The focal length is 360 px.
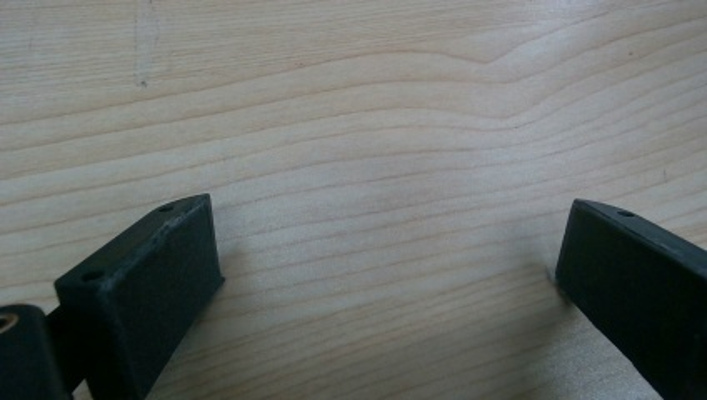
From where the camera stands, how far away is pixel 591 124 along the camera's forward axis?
4.76 inches

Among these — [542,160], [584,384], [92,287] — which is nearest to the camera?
[92,287]

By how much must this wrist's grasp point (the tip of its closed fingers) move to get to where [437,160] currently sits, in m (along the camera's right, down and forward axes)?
(0.017, -0.020, 0.001)

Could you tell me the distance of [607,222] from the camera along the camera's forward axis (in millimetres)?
73

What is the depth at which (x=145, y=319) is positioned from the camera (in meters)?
0.062

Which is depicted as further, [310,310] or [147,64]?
[147,64]

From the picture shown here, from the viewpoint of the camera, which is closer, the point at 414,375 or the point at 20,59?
the point at 414,375

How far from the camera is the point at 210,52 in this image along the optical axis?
0.434 ft

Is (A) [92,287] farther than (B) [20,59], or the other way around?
(B) [20,59]

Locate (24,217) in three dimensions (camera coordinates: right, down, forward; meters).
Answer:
(-0.096, 0.005, 0.105)

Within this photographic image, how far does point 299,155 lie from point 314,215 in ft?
0.070

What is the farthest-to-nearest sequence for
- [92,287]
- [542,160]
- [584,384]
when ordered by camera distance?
1. [542,160]
2. [584,384]
3. [92,287]

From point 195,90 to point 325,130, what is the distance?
0.048m

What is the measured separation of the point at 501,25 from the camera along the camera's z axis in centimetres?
14.0

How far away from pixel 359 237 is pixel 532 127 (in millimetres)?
70

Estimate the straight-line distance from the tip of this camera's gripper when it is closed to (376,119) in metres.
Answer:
0.035

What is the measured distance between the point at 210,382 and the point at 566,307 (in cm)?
9.3

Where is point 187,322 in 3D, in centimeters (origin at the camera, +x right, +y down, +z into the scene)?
(-3.4, 2.5, 7.4)

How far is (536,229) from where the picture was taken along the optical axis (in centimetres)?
10.5

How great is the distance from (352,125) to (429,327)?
0.066m

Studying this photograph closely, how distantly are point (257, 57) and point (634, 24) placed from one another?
147mm

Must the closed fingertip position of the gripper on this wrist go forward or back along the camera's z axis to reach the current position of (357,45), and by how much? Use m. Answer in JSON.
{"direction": "forward", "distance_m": 0.021}

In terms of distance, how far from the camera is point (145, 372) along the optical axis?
0.062m

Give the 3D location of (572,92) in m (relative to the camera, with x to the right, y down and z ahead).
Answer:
(0.077, -0.038, 0.126)

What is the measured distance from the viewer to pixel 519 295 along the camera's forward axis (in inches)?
3.81

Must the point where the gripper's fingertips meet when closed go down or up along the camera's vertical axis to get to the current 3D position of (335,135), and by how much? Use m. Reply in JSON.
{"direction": "up", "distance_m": 0.028}

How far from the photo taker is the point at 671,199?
0.110 meters
